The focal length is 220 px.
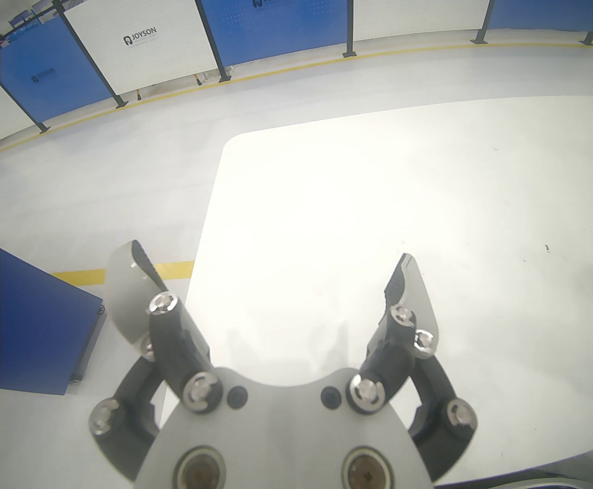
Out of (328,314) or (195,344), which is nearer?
(195,344)

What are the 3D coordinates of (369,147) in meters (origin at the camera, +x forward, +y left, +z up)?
(0.437, -0.161, 0.193)

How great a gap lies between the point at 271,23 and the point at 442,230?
296.9 centimetres

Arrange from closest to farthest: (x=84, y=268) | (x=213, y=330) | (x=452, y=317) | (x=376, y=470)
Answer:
(x=376, y=470)
(x=452, y=317)
(x=213, y=330)
(x=84, y=268)

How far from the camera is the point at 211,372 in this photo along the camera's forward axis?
0.212ft

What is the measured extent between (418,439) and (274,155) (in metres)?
0.49

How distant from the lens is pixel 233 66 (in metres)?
2.62

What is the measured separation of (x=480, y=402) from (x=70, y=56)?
4.11 m

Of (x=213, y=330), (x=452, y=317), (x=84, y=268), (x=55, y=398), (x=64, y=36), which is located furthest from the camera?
(x=64, y=36)

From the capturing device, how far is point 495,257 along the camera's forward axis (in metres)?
0.27

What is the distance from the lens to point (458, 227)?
0.985ft

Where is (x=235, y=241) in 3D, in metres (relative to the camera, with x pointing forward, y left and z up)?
(0.358, 0.085, 0.004)

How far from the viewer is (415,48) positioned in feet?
7.34

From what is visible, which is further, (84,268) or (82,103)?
(82,103)

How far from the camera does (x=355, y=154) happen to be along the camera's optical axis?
1.415 ft

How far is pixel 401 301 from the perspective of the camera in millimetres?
93

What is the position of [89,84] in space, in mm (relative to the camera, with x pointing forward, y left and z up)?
(2536, 2494, 1998)

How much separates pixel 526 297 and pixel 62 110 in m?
4.61

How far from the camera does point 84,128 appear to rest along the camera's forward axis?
2.65 meters

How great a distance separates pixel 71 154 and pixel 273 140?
3.09m

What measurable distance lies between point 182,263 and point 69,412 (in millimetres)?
873

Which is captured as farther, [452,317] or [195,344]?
[452,317]

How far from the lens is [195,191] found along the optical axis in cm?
157.3
